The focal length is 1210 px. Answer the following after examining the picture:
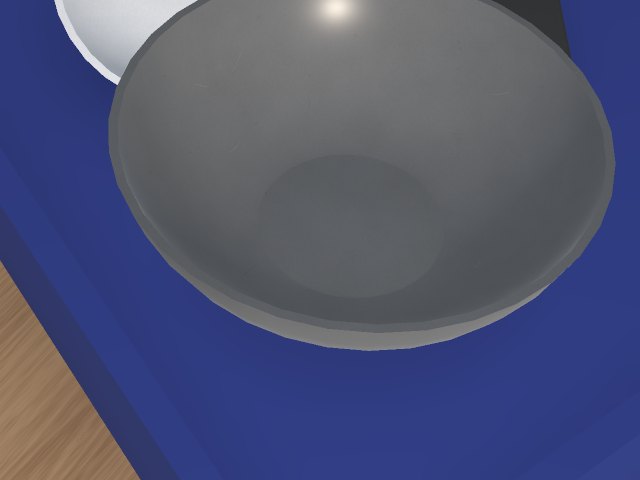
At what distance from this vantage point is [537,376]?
0.432 m

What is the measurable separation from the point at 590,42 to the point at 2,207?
0.903 ft

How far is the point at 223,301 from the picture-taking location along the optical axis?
354 millimetres

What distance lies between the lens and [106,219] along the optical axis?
45.8 cm

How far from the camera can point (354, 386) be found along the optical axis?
429 millimetres

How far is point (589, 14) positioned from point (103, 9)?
0.662 ft

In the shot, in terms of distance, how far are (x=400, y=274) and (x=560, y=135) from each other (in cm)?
7.4

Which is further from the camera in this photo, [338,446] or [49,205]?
[49,205]

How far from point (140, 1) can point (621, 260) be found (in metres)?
0.216

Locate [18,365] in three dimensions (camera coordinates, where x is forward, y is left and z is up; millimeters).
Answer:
(433, 108, -45)

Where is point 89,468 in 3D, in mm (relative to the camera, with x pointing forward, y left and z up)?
(416, 79, -78)

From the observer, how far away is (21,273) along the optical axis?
1.286ft

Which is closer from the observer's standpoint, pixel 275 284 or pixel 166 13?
pixel 275 284

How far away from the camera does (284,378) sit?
0.430 m

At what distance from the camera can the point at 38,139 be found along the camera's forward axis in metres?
0.474

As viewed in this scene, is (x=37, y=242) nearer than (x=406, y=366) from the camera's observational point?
Yes

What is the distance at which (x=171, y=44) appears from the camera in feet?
1.378
